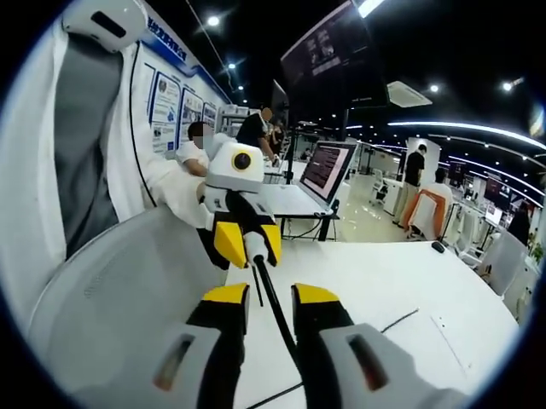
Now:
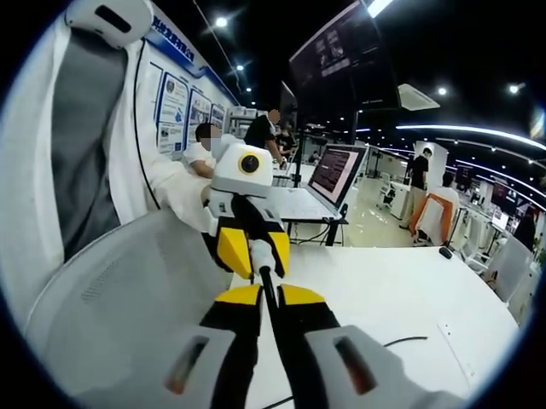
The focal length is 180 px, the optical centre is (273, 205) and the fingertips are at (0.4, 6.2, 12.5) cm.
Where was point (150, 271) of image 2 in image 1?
[148, 267]
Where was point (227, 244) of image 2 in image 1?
[223, 236]
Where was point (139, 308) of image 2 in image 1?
[137, 304]
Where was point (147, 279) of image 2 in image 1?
[145, 275]
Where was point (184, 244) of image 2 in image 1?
[180, 240]
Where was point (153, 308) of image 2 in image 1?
[151, 304]
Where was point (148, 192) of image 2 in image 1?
[145, 190]
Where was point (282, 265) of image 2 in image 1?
[275, 254]
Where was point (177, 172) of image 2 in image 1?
[173, 170]
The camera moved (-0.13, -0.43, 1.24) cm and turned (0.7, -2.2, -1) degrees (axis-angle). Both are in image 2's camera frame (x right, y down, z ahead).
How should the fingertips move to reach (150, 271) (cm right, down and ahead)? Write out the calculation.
In image 1: (148, 267)
Lens distortion: too large to triangulate
Estimated depth ≈ 22.1 cm
Right of the camera ≈ -19.2 cm
Down from the camera ≈ 10.3 cm
Offset = (right, down, depth) - fingertips = (-19.2, 10.3, 22.1) - (0.4, 6.2, 12.5) = (-19.6, 4.1, 9.6) cm
Between the fingers? no
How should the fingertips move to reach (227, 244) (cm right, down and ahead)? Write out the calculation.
In image 1: (223, 236)
Lens distortion: small
Without the rotation = (223, 236) rotated by (-0.7, 2.2, 1) degrees = (230, 237)
Disparity in y = 237 - 244 = -7 px, too small to triangulate
Estimated depth ≈ 15.3 cm
Right of the camera = (x - centre x) × depth / focal length = (227 - 273) × 15.3 / 180 = -3.9 cm
Down from the camera = (y - centre y) × depth / focal length = (244 - 205) × 15.3 / 180 = 3.3 cm
Offset = (right, down, depth) - fingertips = (-3.9, 3.3, 15.3) - (0.4, 6.2, 12.5) = (-4.3, -2.9, 2.8) cm
Between the fingers? no
